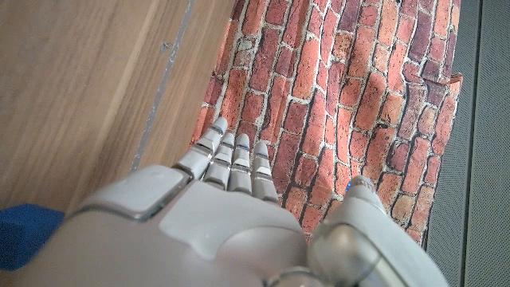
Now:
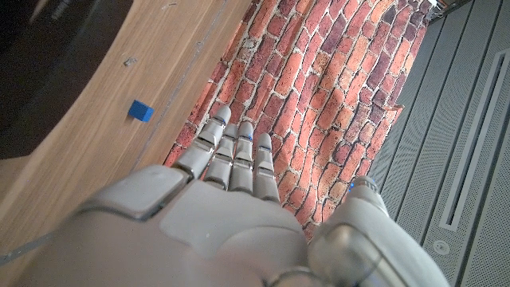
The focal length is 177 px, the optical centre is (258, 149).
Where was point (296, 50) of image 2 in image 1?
[309, 36]
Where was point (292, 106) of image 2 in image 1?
[321, 110]
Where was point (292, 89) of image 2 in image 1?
[315, 88]
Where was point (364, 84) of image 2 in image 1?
[406, 59]
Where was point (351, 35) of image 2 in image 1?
[373, 2]
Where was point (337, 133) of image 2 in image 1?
[387, 131]
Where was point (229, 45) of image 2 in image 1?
[221, 52]
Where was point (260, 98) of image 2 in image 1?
[275, 111]
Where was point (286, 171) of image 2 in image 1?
[331, 201]
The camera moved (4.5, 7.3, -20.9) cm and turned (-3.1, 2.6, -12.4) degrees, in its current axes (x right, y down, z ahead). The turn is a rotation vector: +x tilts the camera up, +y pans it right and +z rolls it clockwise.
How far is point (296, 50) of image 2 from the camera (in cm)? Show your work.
In image 1: (309, 36)
Lens distortion: small, but non-square pixels can throw off triangulation
Estimated depth ≈ 75.6 cm
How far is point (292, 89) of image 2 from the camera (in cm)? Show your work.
In image 1: (315, 88)
Lens distortion: small
Corrected for the turn = (315, 88) rotated by (3.1, -2.6, 12.4) degrees = (320, 91)
Shift in x = 320 − 292 = 28 px
Pixels from centre = 320 − 258 = 62 px
Depth = (focal length × move right − pixels from centre × move ahead) ÷ shift = (177 × 4.5 − 62 × (-20.9)) ÷ 28 = (796.5 − (-1295.8)) ÷ 28 = 2092.3 ÷ 28 = 74.7 cm
